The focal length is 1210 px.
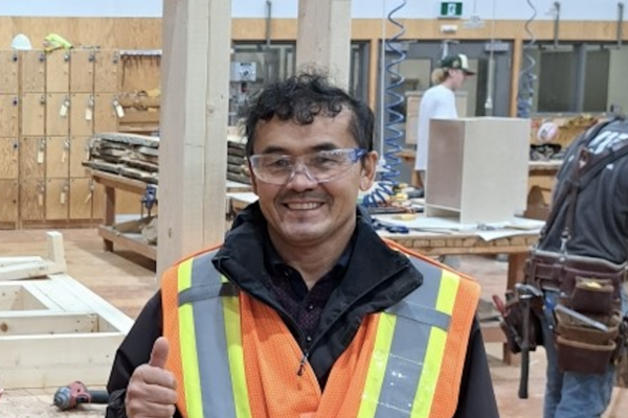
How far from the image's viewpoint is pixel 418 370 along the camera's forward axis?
207 centimetres

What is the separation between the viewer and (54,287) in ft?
14.4

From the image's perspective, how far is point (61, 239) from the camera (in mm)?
4703

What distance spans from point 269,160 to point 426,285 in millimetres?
359

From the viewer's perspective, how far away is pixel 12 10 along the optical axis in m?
11.5

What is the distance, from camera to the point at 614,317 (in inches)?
175

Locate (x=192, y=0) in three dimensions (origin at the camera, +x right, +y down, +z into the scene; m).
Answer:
(-0.31, -0.54, 3.11)

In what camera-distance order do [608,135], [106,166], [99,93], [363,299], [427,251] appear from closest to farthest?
[363,299] < [608,135] < [427,251] < [106,166] < [99,93]

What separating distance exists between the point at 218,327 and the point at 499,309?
11.4ft

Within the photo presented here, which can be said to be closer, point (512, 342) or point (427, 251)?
point (512, 342)

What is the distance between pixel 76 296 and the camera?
421 cm

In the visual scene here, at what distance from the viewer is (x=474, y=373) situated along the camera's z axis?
6.88 ft

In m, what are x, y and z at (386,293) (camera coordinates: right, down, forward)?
(0.13, 0.15, 2.10)

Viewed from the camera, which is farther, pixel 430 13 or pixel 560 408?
pixel 430 13

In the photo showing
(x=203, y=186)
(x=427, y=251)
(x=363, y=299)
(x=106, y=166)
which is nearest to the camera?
(x=363, y=299)

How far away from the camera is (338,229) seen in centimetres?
213

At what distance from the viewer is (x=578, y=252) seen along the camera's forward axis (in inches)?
172

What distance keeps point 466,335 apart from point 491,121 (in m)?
3.86

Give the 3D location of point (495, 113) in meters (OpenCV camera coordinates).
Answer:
(1.98, -1.05, 13.20)

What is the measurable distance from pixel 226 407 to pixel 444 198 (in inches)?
170

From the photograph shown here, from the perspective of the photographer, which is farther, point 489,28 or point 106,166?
point 489,28

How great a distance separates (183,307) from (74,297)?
2154mm

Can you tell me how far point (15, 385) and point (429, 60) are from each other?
9979mm
